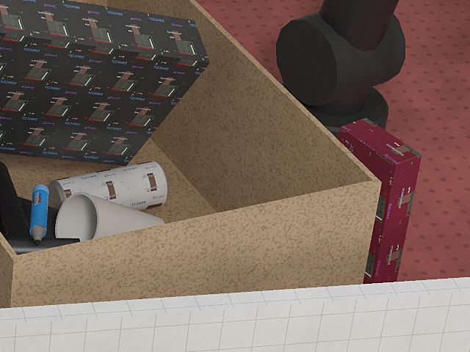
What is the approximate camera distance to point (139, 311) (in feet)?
5.04

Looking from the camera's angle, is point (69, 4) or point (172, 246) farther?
point (69, 4)

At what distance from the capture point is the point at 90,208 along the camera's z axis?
2159 millimetres

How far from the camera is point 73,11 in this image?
2085 millimetres

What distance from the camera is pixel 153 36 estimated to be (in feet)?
6.99

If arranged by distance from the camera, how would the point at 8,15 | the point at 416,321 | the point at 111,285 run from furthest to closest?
the point at 8,15 > the point at 111,285 > the point at 416,321

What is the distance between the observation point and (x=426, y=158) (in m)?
2.46

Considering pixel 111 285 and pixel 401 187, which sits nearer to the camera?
pixel 111 285

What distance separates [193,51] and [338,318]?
2.065 ft

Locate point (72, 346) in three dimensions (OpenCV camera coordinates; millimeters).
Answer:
(-125, 132, 1531)

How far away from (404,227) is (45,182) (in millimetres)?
431

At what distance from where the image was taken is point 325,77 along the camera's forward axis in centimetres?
239.2

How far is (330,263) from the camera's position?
2012mm

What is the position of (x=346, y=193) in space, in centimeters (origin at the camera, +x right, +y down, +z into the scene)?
(11.0, 1.8, 196.9)

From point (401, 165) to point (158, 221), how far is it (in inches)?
10.93

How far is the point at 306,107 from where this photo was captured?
8.072ft

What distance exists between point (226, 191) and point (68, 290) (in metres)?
0.45

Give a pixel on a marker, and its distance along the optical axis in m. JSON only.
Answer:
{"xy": [39, 213], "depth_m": 2.022}
